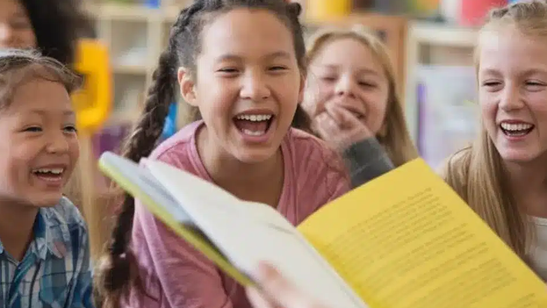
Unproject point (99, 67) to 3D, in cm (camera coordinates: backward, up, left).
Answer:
(-407, 30, 60)

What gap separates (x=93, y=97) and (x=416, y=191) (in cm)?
302

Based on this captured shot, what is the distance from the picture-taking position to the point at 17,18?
2.49m

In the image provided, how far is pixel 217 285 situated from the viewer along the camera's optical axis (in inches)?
67.0

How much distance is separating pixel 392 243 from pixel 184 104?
92 centimetres

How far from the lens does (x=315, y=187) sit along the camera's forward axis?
1.80m

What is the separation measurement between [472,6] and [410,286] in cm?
375

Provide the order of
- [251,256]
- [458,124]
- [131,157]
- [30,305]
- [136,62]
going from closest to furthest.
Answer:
[251,256] → [30,305] → [131,157] → [458,124] → [136,62]

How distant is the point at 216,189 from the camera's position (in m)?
1.12

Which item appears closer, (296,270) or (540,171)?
(296,270)

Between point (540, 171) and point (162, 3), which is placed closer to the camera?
point (540, 171)

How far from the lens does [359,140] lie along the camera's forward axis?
2050 mm

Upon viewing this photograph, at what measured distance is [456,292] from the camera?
1.09 meters

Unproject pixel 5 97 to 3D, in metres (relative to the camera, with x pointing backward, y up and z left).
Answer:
(-1.60, 0.08, 0.36)

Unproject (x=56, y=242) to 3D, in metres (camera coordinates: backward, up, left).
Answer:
(-1.63, -0.12, 0.30)

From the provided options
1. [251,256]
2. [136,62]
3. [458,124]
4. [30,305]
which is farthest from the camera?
[136,62]

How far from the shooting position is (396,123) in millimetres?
2255

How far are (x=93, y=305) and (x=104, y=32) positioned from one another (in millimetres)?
3603

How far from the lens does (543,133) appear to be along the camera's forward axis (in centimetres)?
175

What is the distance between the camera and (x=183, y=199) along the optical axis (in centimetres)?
99

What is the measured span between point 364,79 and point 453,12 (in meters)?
2.84

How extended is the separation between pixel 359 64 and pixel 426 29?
8.60ft
